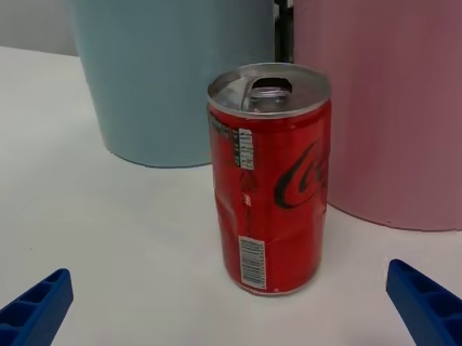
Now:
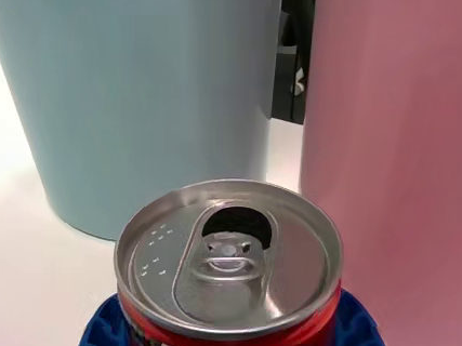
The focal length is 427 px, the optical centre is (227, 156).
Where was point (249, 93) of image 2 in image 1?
[251, 43]
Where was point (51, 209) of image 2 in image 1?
[106, 147]
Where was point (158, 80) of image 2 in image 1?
[186, 30]
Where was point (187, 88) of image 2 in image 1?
[207, 36]
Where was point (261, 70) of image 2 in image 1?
[259, 27]
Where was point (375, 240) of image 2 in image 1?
[337, 124]
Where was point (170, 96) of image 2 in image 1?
[195, 42]
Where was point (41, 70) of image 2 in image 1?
[106, 29]
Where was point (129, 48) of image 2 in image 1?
[167, 7]
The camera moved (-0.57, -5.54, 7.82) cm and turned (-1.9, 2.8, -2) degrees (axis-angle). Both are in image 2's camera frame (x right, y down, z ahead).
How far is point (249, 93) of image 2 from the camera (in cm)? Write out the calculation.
Match in image 1: (251, 43)
Lens distortion: small
Corrected for the turn = (251, 43) rotated by (1.9, -2.8, 2) degrees = (234, 28)
Parallax in y = 28 - 93 = -65 px
Pixels from centre = 28 - 156 = -128 px
Depth = (focal length * move down - pixels from centre * move ahead) / parallax = (427 * (-5.54) - (-128) * 7.82) / (-65) = (-2365.58 - (-1000.96)) / (-65) = -1364.62 / (-65) = 21.0 cm
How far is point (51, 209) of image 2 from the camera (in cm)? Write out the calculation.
Match in image 1: (106, 147)
Lens distortion: small
Corrected for the turn = (106, 147) rotated by (1.9, -2.8, 2) degrees = (84, 128)
Parallax in y = 128 - 209 = -81 px
Pixels from centre = 128 - 156 = -28 px
Depth = (focal length * move down - pixels from centre * move ahead) / parallax = (427 * (-5.54) - (-28) * 7.82) / (-81) = (-2365.58 - (-218.96)) / (-81) = -2146.62 / (-81) = 26.5 cm
